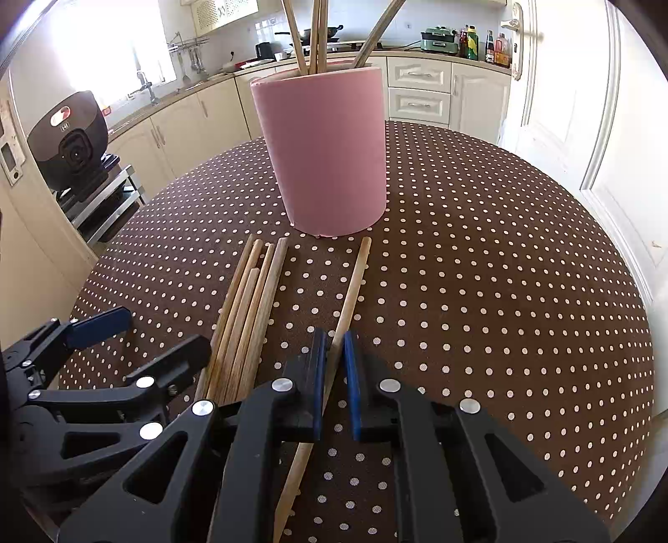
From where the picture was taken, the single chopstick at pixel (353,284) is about 0.144 metres away.
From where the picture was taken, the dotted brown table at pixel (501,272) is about 0.144 metres away.
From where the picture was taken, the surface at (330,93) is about 0.102 metres away.
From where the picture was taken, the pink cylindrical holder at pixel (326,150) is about 0.129 metres away.
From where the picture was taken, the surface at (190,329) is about 0.139 metres away.
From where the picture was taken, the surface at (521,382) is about 0.099 metres away.
